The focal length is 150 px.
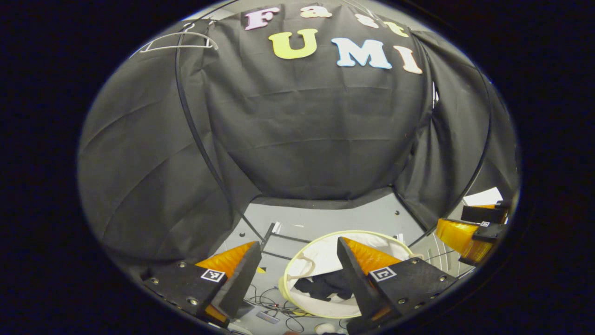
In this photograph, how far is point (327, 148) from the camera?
2.891 ft

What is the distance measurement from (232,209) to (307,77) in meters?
1.235

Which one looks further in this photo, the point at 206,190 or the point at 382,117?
the point at 206,190

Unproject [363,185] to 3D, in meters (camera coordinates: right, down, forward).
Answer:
(0.490, 0.127, 1.004)

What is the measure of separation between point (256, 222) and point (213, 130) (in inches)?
36.88

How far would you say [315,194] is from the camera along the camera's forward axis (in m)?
1.168

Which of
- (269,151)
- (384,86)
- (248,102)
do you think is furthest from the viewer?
(269,151)

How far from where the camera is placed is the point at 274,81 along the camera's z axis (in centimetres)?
68.9

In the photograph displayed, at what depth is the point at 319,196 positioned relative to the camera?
46.05 inches

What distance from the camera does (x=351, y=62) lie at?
54.5 cm

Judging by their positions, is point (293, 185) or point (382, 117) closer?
point (382, 117)

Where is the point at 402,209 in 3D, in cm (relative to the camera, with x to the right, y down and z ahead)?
(88.4, 37.5, 97.4)

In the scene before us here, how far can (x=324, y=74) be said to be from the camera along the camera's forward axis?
0.629m

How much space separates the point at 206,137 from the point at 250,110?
0.374 m

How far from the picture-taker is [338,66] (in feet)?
1.913

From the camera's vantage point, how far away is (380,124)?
2.316ft

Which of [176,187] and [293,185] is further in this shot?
[293,185]

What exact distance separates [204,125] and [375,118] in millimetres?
1070

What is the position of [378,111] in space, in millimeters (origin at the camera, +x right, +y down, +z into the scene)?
(444, -363, 665)

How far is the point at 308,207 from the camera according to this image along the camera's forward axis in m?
1.186

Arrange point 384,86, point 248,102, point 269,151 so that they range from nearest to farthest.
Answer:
1. point 384,86
2. point 248,102
3. point 269,151

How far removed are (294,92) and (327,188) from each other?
30.80 inches

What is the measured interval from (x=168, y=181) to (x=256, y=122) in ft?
2.263
